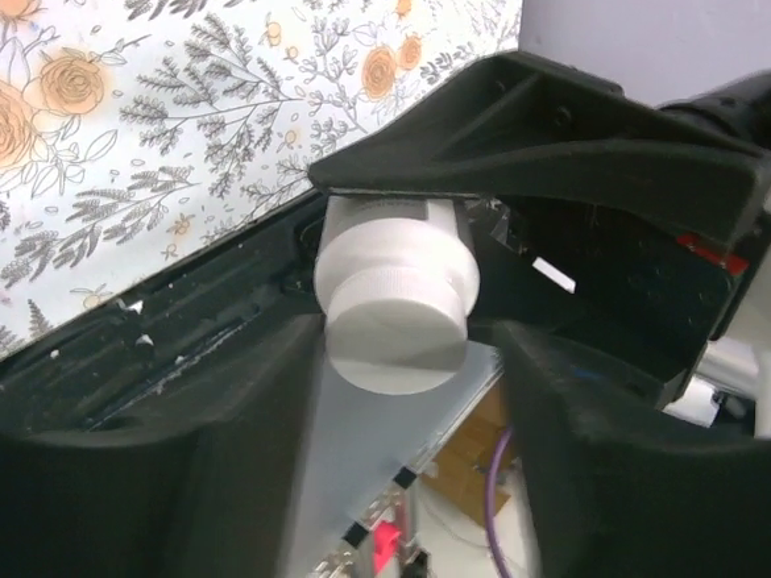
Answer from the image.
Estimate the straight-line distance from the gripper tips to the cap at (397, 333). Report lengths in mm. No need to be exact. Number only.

12

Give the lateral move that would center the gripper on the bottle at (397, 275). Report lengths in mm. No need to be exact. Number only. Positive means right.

-2

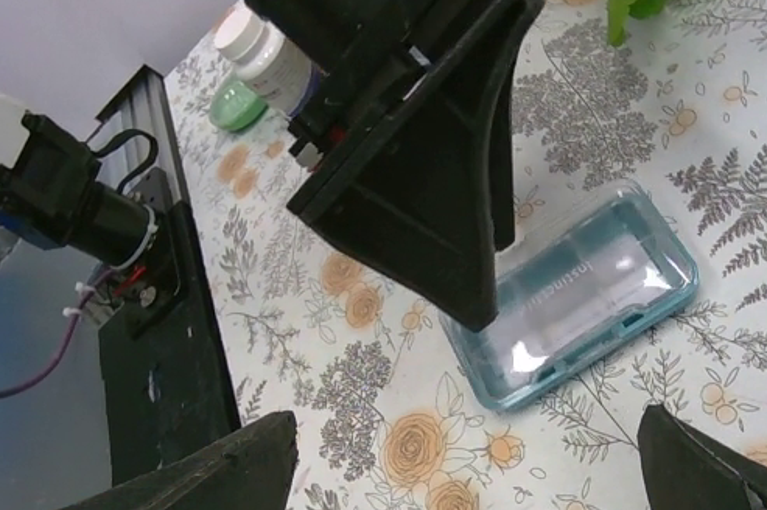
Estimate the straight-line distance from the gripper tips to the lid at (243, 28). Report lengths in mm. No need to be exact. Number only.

407

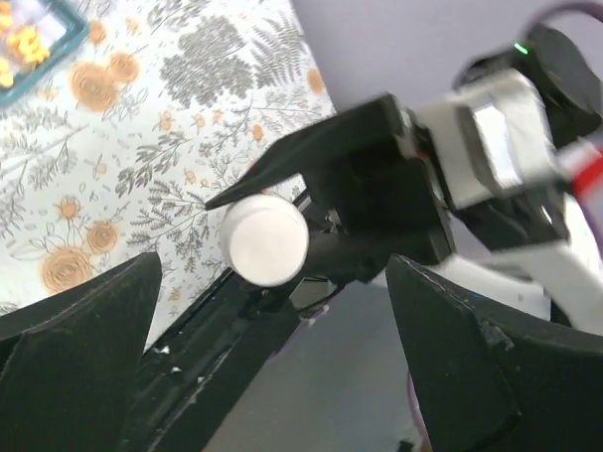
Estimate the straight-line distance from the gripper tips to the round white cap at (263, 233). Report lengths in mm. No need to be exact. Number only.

48

